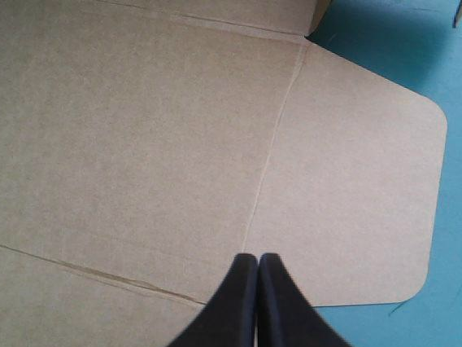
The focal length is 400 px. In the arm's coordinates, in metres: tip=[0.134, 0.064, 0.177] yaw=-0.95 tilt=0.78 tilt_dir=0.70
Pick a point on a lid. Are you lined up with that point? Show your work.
Lid: pixel (157, 138)
Going straight down, the gripper lands at: (268, 313)
Gap right in the picture ≈ -0.072 m
Gap up in the picture ≈ 0.107 m
Picture right, in the arm's axes = (cos(yaw), sin(yaw)) = (cos(-0.95), sin(-0.95)) = (0.582, -0.813)
Picture up, in the arm's axes = (-sin(yaw), cos(yaw)) = (0.813, 0.582)
Move = gap right × picture right + gap up × picture up = -0.072 × (0.582, -0.813) + 0.107 × (0.813, 0.582) = (0.045, 0.121) m
New position = tip + move = (0.134, 0.064) + (0.045, 0.121) = (0.179, 0.185) m
Length of the move = √(0.045² + 0.121²) = 0.129 m
Lined up (within 0.02 m)? 0.129 ≥ 0.02, so no
